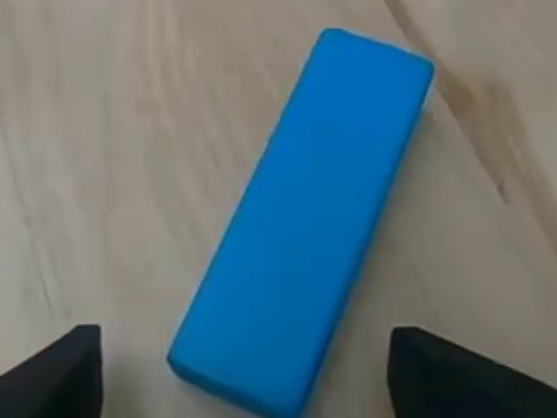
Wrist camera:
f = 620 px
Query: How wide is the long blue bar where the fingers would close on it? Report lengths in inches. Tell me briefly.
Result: A gripper closing on the long blue bar needs an opening of about 1.0 inches.
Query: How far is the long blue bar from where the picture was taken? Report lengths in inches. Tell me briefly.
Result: From the viewpoint of this photo, the long blue bar is 4.3 inches away.
